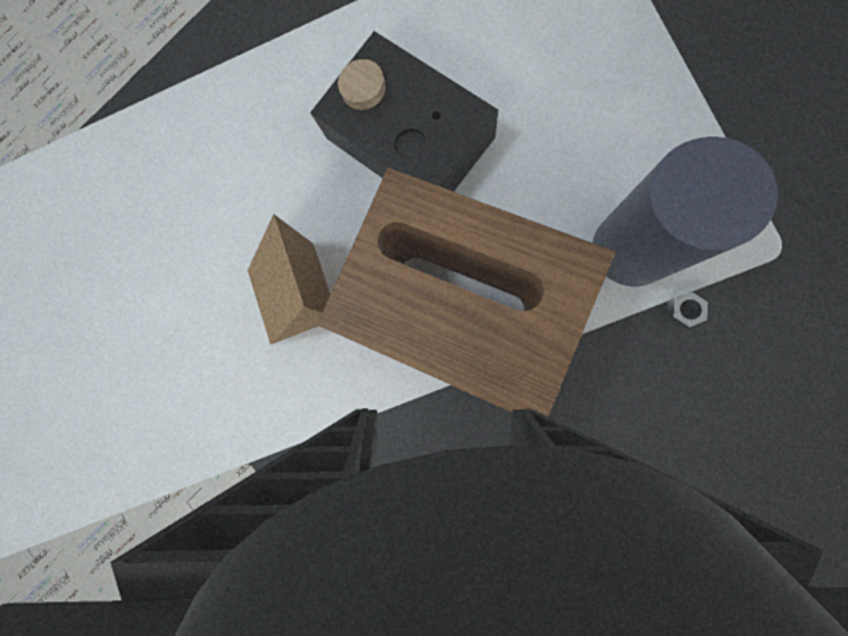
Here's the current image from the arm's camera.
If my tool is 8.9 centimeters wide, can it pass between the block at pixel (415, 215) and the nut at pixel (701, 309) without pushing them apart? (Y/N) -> N.
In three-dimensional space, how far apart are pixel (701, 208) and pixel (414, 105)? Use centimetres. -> 14.8
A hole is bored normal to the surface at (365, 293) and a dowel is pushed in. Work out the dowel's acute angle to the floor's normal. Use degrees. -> 0
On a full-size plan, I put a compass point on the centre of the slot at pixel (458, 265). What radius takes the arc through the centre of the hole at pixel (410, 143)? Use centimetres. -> 8.0
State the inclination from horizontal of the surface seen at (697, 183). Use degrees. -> 0
